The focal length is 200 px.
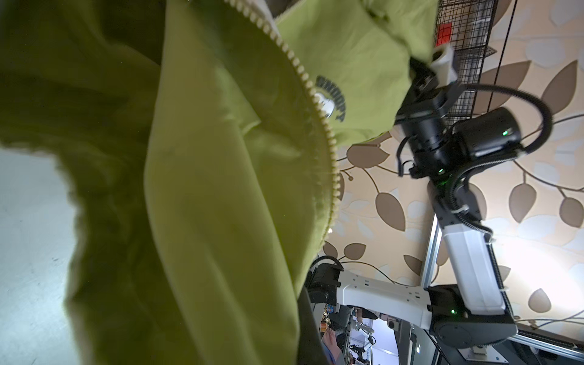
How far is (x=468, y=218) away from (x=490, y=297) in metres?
0.15

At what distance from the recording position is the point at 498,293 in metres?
0.35

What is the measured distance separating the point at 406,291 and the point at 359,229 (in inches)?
14.08

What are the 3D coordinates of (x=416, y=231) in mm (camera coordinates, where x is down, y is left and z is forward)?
(161, -438, 715)

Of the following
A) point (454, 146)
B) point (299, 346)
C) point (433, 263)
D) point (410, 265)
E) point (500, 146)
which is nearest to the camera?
point (299, 346)

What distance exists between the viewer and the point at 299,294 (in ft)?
0.28

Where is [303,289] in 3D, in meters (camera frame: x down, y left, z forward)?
(0.045, -0.005, 0.091)

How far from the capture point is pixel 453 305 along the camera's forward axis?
1.315ft

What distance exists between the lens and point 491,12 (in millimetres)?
460

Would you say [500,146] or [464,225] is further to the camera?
[464,225]

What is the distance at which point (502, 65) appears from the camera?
50.8 cm

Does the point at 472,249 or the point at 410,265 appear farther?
the point at 410,265

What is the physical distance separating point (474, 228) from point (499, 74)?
433 mm

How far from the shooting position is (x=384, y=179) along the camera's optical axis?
708 millimetres

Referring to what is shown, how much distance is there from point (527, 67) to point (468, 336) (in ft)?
1.94

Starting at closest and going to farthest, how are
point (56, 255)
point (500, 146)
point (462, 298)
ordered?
point (56, 255) → point (500, 146) → point (462, 298)

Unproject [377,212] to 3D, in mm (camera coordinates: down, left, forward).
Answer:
(104, -315, 754)

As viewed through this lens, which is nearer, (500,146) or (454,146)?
(500,146)

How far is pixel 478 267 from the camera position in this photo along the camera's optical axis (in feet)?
1.16

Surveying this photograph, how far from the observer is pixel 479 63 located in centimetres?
49.5

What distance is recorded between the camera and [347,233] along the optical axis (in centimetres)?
82.9

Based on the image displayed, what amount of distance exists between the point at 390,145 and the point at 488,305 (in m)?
0.44

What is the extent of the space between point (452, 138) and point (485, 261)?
20.7 cm
